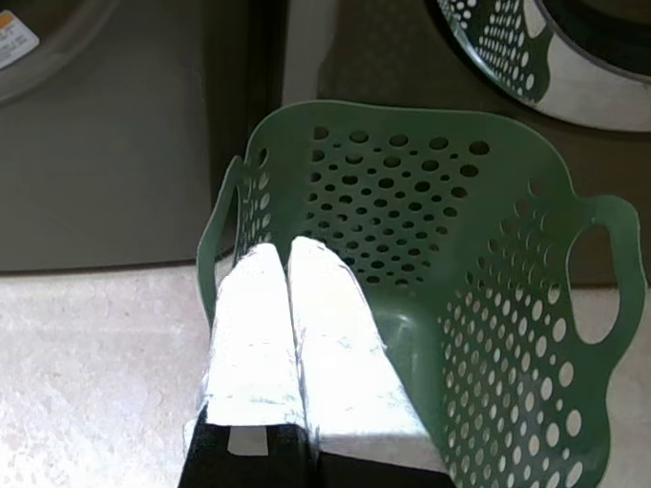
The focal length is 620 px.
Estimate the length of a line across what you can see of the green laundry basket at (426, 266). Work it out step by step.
Physical size ≈ 36.2 cm
Edge pixels: (254, 132), (605, 406)
Size in pixels = √((605 - 254)² + (406 - 132)²) = 445 px
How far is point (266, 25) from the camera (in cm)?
57.8
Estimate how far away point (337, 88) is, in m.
0.579
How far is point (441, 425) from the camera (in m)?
0.709
